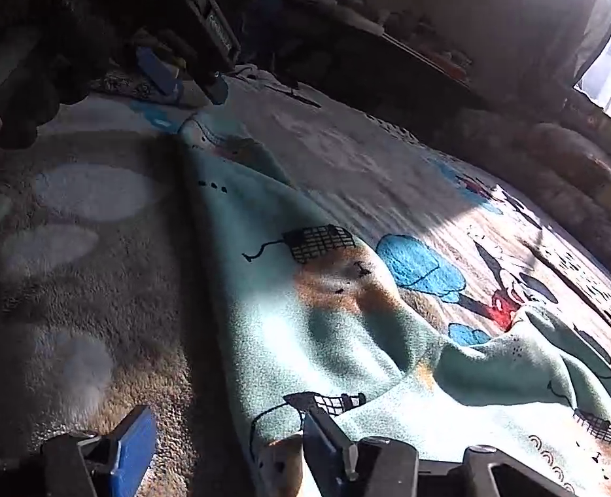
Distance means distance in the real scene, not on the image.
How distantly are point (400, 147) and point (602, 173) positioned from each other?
844mm

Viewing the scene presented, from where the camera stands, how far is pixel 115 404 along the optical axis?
0.514 ft

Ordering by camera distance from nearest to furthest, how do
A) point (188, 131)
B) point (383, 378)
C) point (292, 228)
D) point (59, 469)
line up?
point (59, 469)
point (383, 378)
point (292, 228)
point (188, 131)

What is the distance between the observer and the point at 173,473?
0.15 m

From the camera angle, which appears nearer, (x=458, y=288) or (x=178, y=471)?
(x=178, y=471)

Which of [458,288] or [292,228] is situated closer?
[292,228]

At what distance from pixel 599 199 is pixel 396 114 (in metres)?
0.79

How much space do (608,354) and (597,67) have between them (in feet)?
5.02

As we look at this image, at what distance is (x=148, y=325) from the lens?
0.643 ft

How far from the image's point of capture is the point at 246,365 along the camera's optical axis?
7.53 inches

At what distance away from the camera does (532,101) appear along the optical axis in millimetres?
1732

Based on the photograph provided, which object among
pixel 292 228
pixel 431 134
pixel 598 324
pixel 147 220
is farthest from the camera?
pixel 431 134

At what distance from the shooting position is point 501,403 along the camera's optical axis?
266 millimetres

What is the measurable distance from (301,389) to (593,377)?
281 millimetres

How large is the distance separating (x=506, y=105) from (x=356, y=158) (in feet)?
5.03

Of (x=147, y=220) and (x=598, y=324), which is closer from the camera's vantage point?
(x=147, y=220)

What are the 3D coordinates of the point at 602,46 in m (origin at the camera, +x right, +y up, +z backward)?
(1.150, 0.784, -1.490)

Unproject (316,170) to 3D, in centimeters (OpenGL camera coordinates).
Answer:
(1.2, 7.7, -47.8)

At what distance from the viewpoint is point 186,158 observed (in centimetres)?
33.2

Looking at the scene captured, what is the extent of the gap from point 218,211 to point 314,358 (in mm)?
112

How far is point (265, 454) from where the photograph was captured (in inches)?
6.11

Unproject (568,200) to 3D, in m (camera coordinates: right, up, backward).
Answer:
(0.764, 0.155, -1.259)

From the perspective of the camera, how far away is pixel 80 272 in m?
0.20
